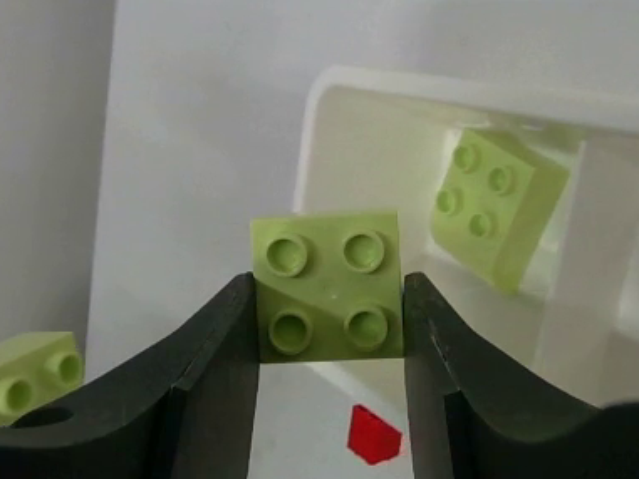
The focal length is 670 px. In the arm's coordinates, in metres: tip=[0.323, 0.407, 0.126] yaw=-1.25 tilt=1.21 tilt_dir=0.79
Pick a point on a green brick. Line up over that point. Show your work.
Green brick: pixel (326, 268)
Spot straight below the gripper: (333, 288)
Offset right in the picture: about 0.005 m
Offset up in the picture: about 0.003 m
Picture right, in the arm's axes = (cos(yaw), sin(yaw)) = (cos(-1.25), sin(-1.25)) = (0.315, -0.949)
Picture up, in the arm's axes = (-sin(yaw), cos(yaw)) = (0.949, 0.315)
Move = offset right * picture right + offset up * picture up = 0.005 * (0.315, -0.949) + 0.003 * (0.949, 0.315) = (0.004, -0.004) m
Target = tip + move = (0.323, 0.407) + (0.004, -0.004) = (0.327, 0.403) m
Distance to move = sqrt(0.004^2 + (-0.004)^2) = 0.006 m
Already lined up (within 0.02 m)? 0.006 < 0.02, so yes
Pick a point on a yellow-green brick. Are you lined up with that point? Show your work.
Yellow-green brick: pixel (500, 190)
Spot straight below the gripper: (333, 288)
Offset right in the picture: about -0.007 m, ignoring height (the point only appears right of the landing spot because of the viewpoint)
Offset up in the picture: about 0.028 m
Picture right, in the arm's axes = (cos(yaw), sin(yaw)) = (cos(-1.25), sin(-1.25)) = (0.315, -0.949)
Picture up, in the arm's axes = (-sin(yaw), cos(yaw)) = (0.949, 0.315)
Move = offset right * picture right + offset up * picture up = -0.007 * (0.315, -0.949) + 0.028 * (0.949, 0.315) = (0.024, 0.015) m
Target = tip + move = (0.323, 0.407) + (0.024, 0.015) = (0.347, 0.422) m
Distance to move = sqrt(0.024^2 + 0.015^2) = 0.028 m
Lined up (within 0.02 m)? 0.028 >= 0.02, so no
